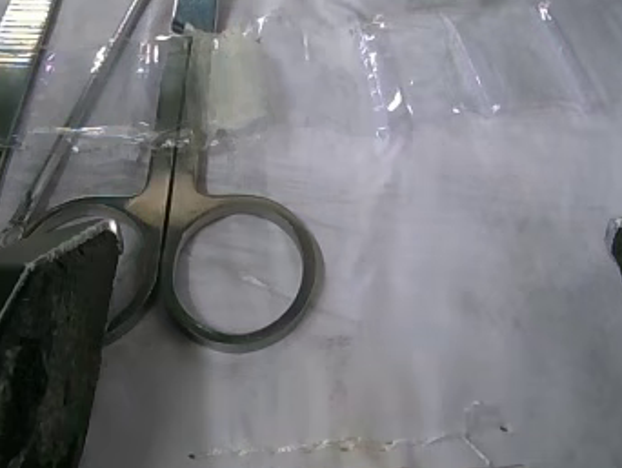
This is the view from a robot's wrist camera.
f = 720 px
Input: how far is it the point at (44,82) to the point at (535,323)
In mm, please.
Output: Just about 87 mm.
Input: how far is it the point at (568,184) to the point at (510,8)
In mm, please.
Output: Just about 45 mm.
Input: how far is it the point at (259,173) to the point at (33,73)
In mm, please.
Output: Just about 46 mm.
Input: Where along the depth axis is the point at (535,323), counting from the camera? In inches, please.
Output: I'd say 3.7 in.
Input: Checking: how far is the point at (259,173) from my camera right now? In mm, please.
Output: 108 mm from the camera.
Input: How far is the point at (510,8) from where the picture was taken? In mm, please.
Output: Around 136 mm.
